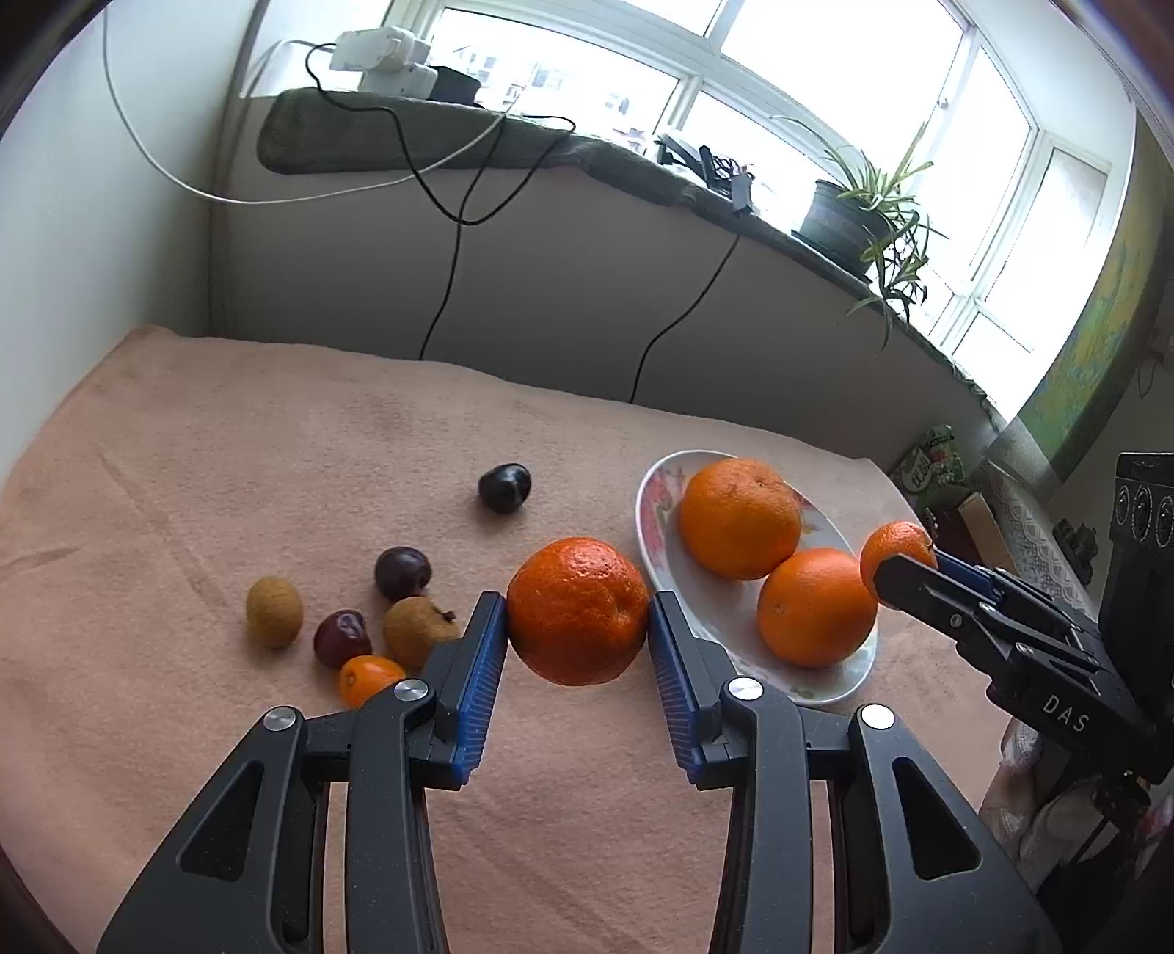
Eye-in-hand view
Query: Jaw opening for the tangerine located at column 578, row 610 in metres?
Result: Approximately 0.037 m
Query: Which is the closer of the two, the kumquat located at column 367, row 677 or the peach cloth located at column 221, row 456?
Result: The kumquat
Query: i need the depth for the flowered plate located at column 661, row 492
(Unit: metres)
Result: Approximately 0.257 m
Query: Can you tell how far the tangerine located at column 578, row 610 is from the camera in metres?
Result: Approximately 0.106 m
